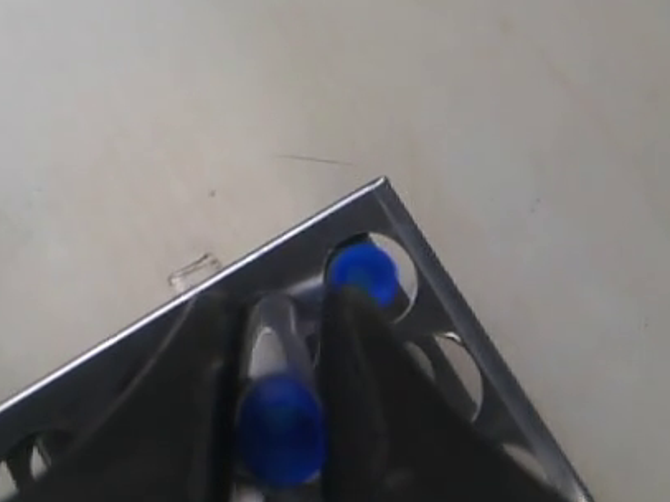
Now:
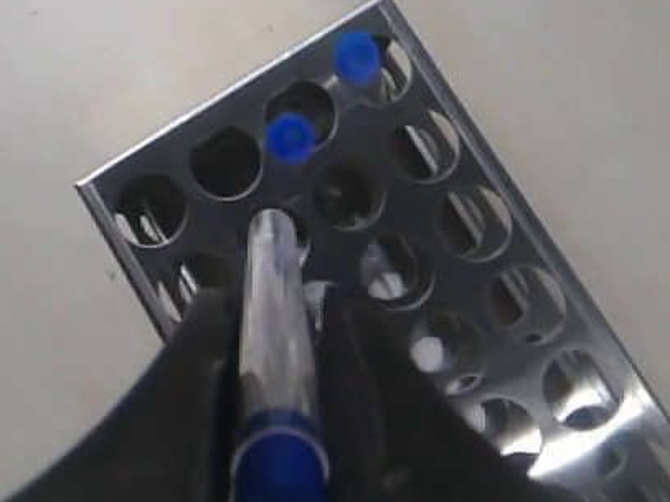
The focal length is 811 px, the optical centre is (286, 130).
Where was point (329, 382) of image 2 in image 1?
on the gripper
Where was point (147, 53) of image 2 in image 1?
[56, 222]
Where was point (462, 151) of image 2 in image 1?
[488, 396]
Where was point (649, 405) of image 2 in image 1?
out of view
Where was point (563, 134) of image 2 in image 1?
[568, 338]
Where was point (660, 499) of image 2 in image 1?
out of view
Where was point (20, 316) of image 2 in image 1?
out of view
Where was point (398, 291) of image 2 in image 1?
out of view
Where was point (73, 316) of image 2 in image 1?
out of view
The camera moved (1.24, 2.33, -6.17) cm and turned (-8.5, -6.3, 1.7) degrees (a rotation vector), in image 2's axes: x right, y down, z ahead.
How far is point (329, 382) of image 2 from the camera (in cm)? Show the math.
In image 1: it moves with the camera, so can't triangulate
Depth by eye ≈ 10.0 cm
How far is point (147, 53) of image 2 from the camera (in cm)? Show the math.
In image 1: (56, 222)
Lens distortion: small
Without the rotation = (56, 222) rotated by (8.5, 6.3, -1.7) degrees = (152, 106)
Disparity in y = 106 − 53 = 53 px
Pixels from centre = 106 − 130 = -24 px
Depth = (focal length × move down − pixels from centre × move ahead) ÷ disparity = (811 × 2.33 − (-24) × (-6.17)) ÷ 53 = (1889.63 − 148.08) ÷ 53 = 1741.55 ÷ 53 = 32.9 cm
